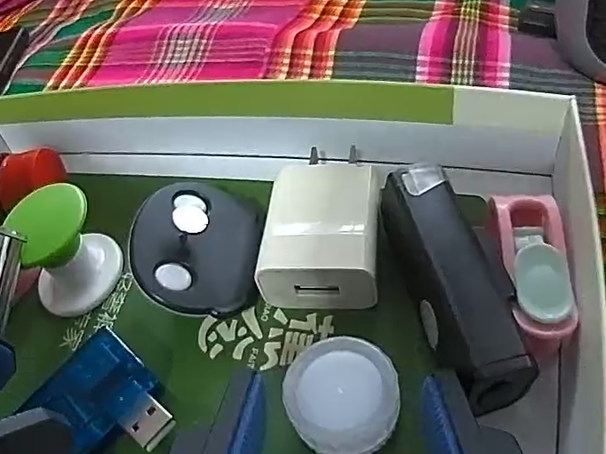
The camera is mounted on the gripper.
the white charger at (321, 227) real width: 3 centimetres.
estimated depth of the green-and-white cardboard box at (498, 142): 17 centimetres.
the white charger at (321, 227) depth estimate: 15 centimetres.
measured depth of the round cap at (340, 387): 12 centimetres.
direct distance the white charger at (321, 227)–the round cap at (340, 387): 5 centimetres.
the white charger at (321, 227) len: 4 centimetres.
